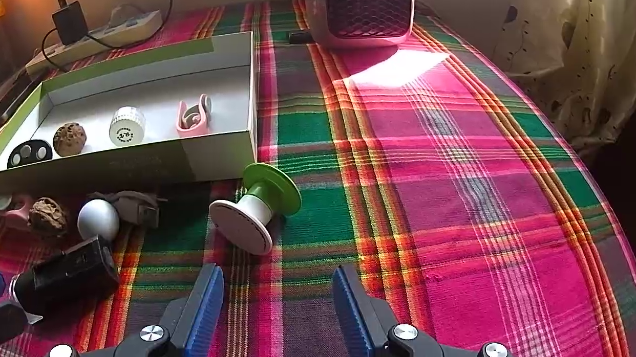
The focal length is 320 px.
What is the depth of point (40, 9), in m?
0.419
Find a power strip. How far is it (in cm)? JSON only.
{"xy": [142, 26], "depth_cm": 37.8}
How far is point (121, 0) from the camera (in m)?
0.445
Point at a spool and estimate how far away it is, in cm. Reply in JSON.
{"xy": [272, 193], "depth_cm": 14.7}
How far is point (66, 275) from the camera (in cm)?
12.8
